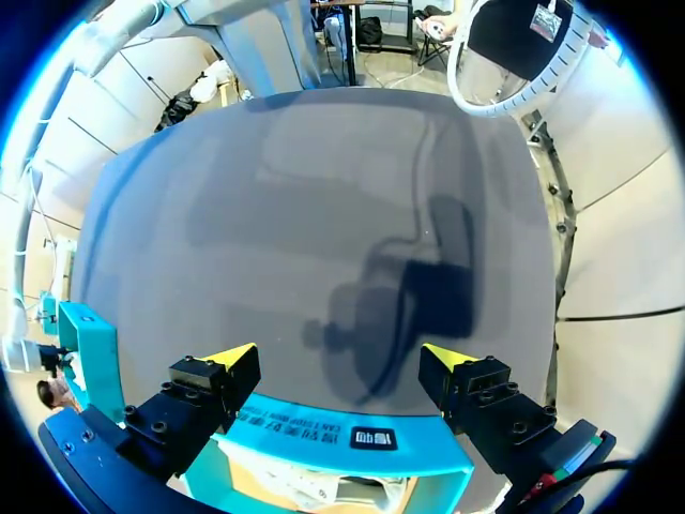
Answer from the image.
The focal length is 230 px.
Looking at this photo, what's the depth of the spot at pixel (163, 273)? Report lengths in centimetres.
Approximately 37.0 centimetres
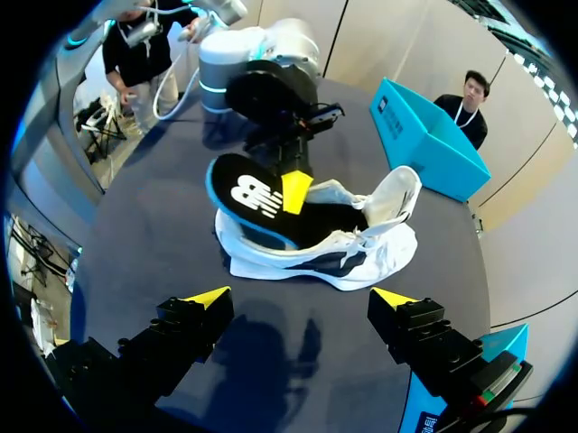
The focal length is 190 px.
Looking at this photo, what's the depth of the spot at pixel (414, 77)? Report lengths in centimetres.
Approximately 110.2 centimetres
